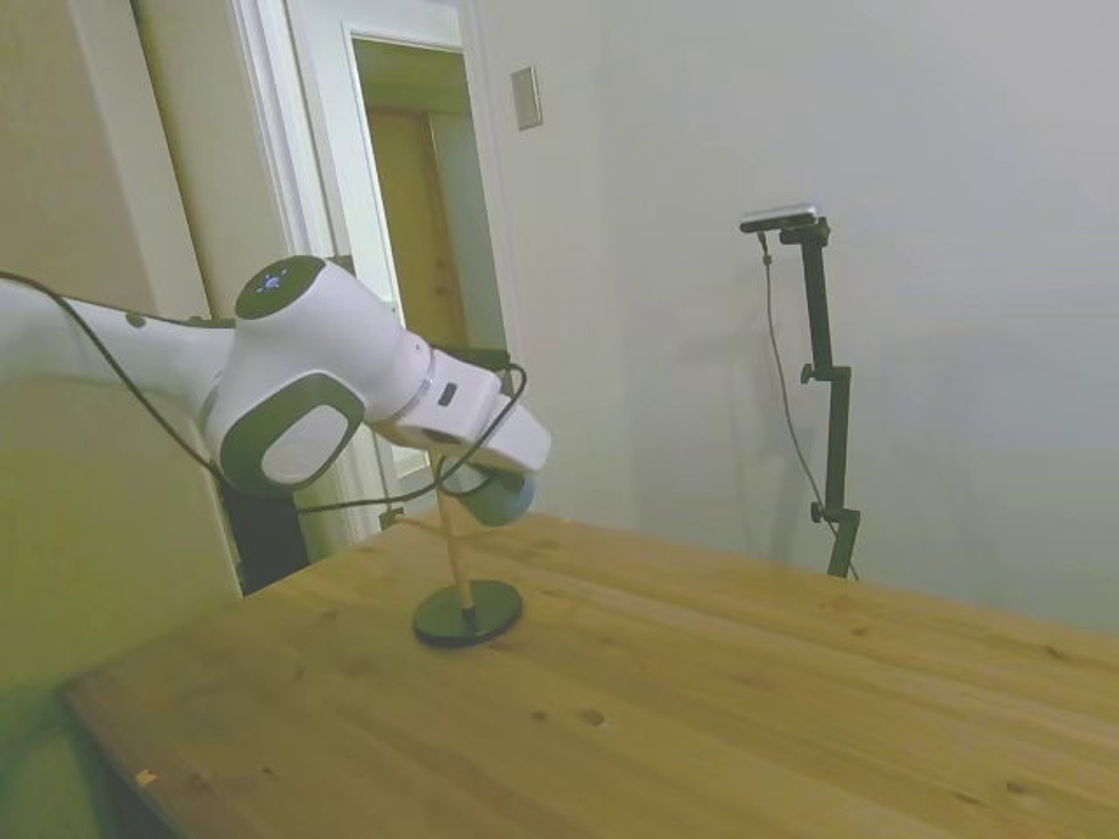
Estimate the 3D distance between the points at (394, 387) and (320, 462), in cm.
8.1
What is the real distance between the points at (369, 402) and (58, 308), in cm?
21.6
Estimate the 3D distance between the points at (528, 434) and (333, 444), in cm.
16.3
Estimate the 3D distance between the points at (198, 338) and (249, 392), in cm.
11.1
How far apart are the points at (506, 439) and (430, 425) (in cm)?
6.3
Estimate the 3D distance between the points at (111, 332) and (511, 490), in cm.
38.6
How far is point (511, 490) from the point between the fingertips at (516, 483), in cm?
1.4
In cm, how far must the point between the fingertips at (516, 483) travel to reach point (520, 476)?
1.6
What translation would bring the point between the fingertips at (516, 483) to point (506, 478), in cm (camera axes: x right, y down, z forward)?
-0.8, -0.9, -3.8
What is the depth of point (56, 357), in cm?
47.9
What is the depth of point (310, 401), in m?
0.49
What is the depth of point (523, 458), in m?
0.59
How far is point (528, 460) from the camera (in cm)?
59.3
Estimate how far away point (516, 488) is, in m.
0.73
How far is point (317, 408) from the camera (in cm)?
49.5
